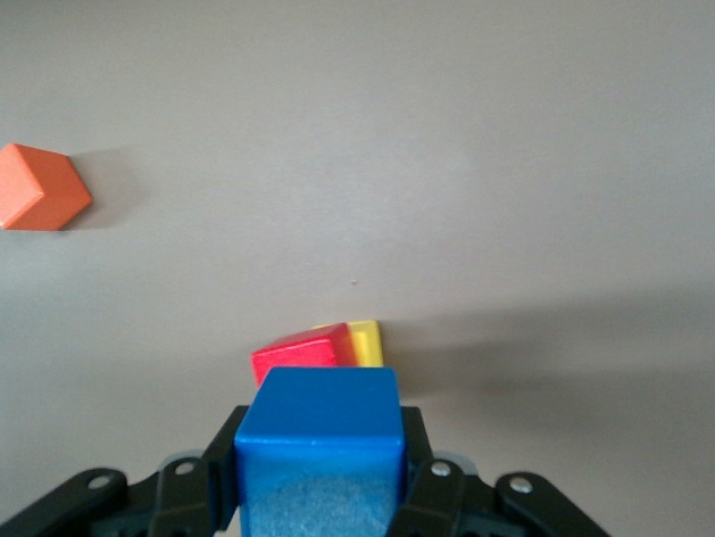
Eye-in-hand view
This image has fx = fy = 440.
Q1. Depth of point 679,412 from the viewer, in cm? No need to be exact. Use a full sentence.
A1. Point 679,412 has a depth from the camera of 29 centimeters.

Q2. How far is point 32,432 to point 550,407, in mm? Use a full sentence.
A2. The real-world distance between point 32,432 and point 550,407 is approximately 459 millimeters.

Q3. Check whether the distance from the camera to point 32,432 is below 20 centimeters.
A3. No.

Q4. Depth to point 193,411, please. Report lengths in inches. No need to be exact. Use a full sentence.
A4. The distance from the camera to point 193,411 is 15 inches.

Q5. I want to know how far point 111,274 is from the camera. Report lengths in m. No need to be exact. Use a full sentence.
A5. Seen from the camera, point 111,274 lies at a depth of 0.38 meters.

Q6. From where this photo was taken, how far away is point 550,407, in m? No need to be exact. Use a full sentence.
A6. The camera sees point 550,407 at a depth of 0.31 meters.

